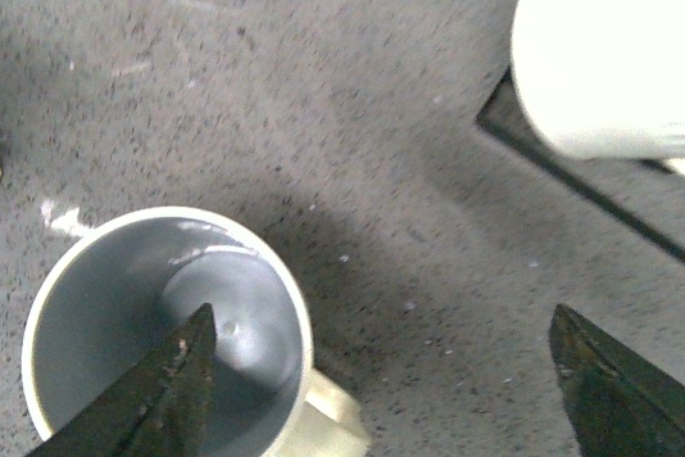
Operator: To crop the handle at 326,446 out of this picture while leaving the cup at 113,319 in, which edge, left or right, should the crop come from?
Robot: right
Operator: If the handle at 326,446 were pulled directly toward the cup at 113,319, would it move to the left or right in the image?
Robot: left
